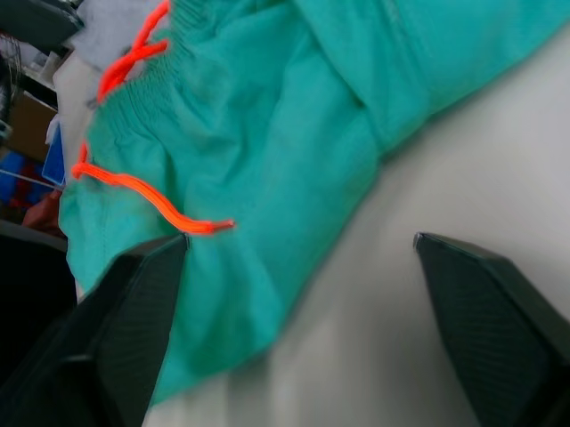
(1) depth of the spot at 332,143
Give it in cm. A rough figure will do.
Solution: 9
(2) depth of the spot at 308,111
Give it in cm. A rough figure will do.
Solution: 9
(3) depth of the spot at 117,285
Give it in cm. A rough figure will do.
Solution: 7
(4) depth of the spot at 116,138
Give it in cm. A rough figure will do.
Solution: 16
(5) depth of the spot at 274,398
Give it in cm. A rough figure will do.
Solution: 12
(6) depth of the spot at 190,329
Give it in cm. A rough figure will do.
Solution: 10
